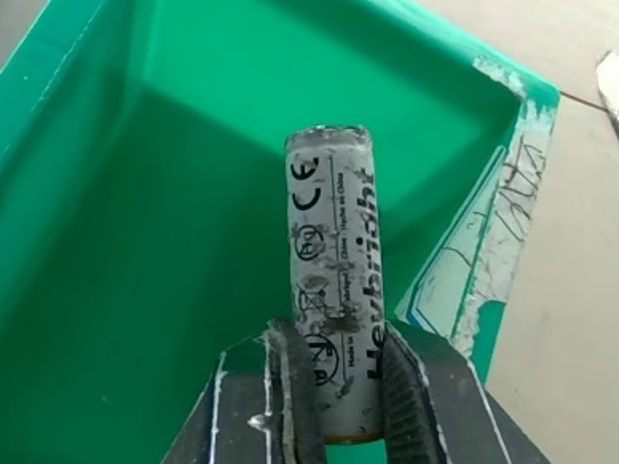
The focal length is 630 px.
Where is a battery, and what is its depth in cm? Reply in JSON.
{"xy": [332, 283], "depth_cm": 9.7}
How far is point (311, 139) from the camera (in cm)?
10.4
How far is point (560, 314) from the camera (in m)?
0.244
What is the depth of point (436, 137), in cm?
18.0
